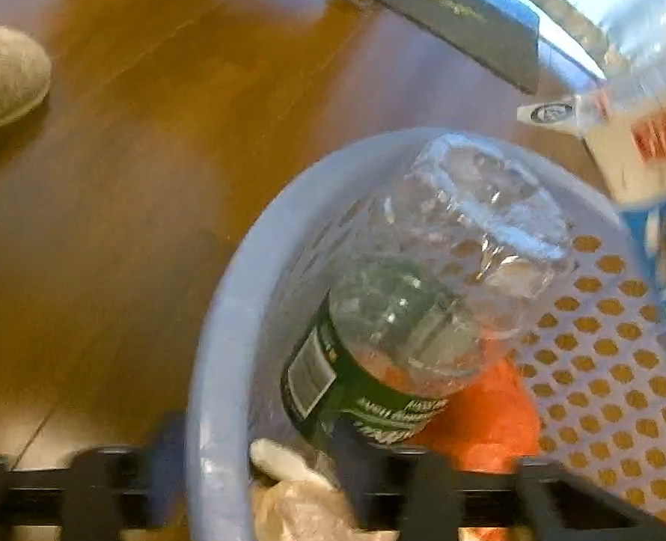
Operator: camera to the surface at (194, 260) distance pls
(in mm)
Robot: roughly 412 millimetres
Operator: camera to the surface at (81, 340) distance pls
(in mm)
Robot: roughly 342 millimetres
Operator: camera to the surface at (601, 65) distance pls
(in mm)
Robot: roughly 975 millimetres
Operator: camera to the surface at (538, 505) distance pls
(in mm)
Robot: roughly 80 millimetres
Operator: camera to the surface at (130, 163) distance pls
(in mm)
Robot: roughly 435 millimetres
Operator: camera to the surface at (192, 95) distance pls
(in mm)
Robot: roughly 510 millimetres
